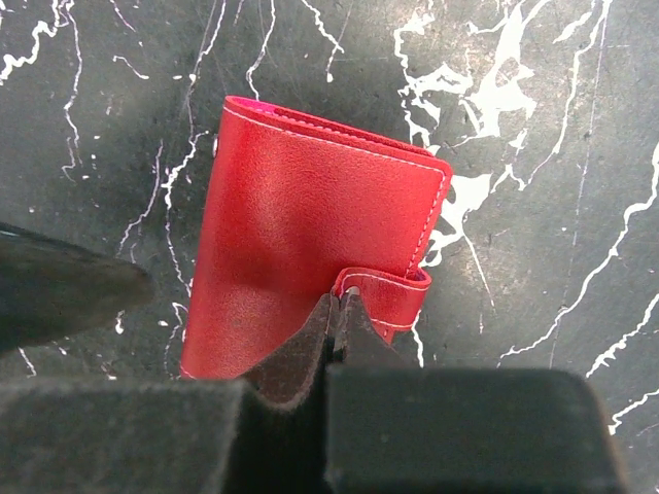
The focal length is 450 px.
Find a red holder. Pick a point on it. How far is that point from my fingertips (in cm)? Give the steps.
Where the fingertips would meet: at (339, 304), depth ≈ 14.9 cm
Red holder: at (327, 192), depth ≈ 14.0 cm
Forward = object depth - fingertip depth = 14.0 - 14.9 = -0.9 cm
Right of the fingertips ≈ -0.3 cm
Down from the fingertips ≈ -3.6 cm
Distance = √(forward² + right² + down²) = √((-0.9)² + (-0.3)² + (-3.6)²) = 3.7 cm
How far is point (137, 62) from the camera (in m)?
0.15
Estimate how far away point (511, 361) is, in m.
0.18
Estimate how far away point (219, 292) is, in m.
0.15
